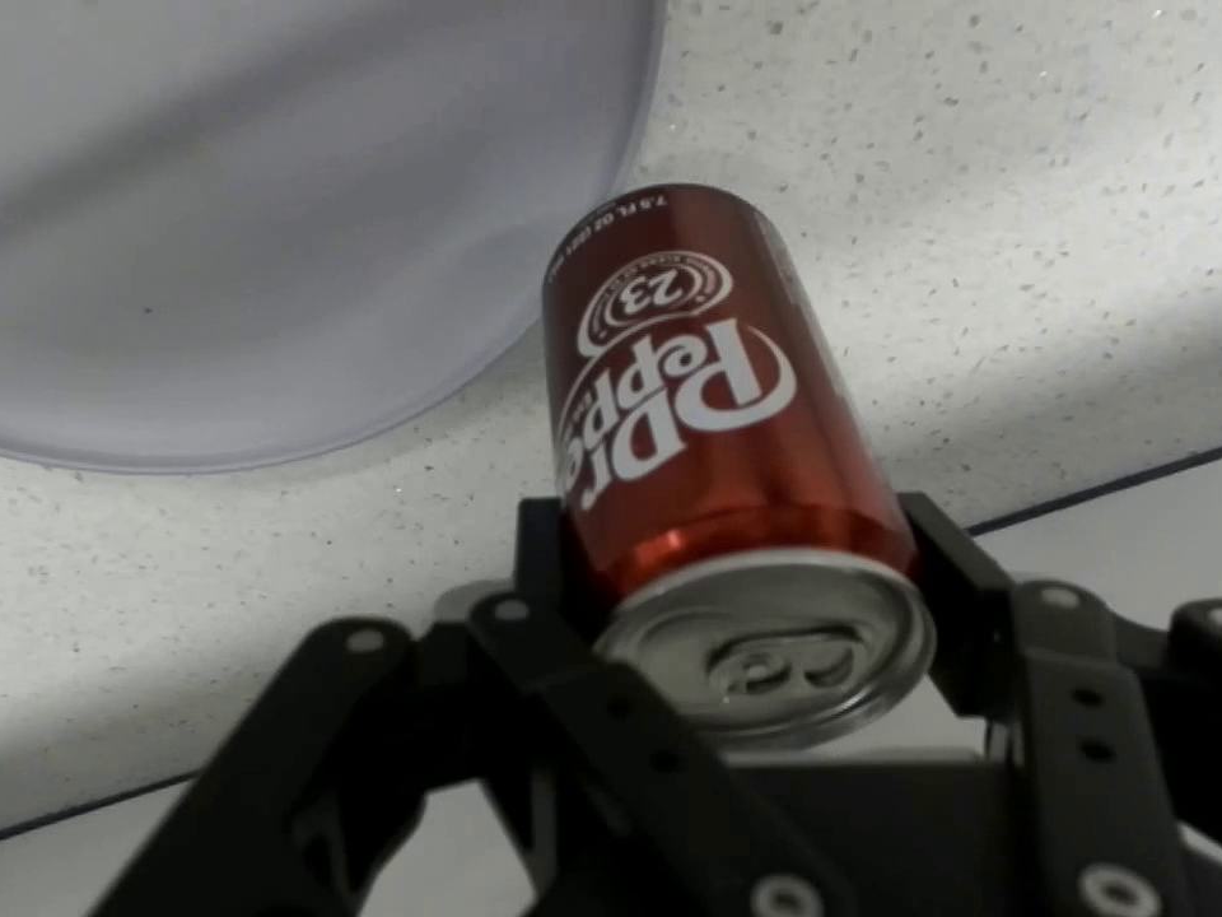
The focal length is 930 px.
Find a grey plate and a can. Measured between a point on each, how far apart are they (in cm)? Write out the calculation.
Grey plate: pixel (147, 233), depth ≈ 24.3 cm
Can: pixel (730, 501), depth ≈ 13.0 cm
Difference in the image plane ≈ 14.6 cm
Depth difference = 24.3 − 13.0 = 11.3 cm
Straight-line distance = √(difference in the image plane² + depth difference²) = √(14.6² + 11.3²) = 18.5 cm
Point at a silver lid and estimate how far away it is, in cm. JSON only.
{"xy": [780, 638], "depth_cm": 13.8}
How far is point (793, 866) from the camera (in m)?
0.071
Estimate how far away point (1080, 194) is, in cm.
25.9
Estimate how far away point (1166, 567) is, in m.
0.321
